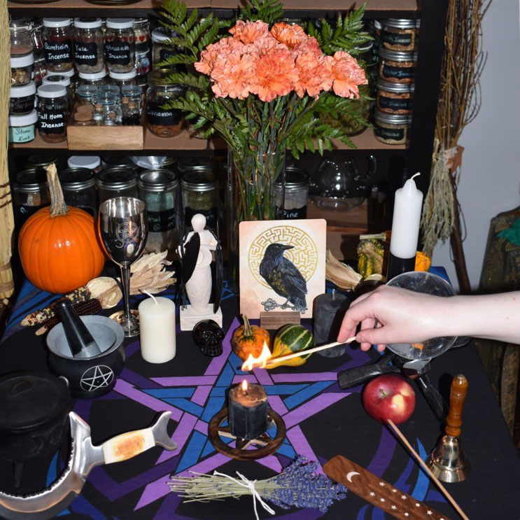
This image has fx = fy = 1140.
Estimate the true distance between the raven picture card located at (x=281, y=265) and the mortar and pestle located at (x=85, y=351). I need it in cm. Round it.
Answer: 35 cm
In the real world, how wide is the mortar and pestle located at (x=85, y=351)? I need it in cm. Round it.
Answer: 12 cm
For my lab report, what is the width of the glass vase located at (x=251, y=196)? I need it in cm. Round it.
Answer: 9 cm
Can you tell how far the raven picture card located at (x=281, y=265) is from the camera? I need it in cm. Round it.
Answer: 180 cm
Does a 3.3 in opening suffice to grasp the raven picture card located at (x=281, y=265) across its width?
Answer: No
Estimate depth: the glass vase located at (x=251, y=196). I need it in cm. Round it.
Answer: 177 cm
